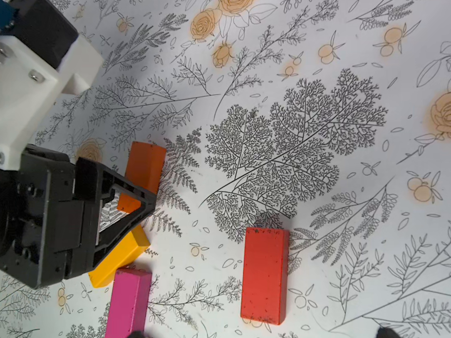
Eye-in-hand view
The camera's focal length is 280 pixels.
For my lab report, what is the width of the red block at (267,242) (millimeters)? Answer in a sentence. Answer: The real-world width of the red block at (267,242) is close to 32 millimetres.
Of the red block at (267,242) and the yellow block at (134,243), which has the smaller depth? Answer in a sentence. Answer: Of the two, the red block at (267,242) and the yellow block at (134,243), the one nearest the camera is the red block.
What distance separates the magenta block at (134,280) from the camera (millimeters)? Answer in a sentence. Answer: The camera is separated from the magenta block at (134,280) by 236 millimetres.
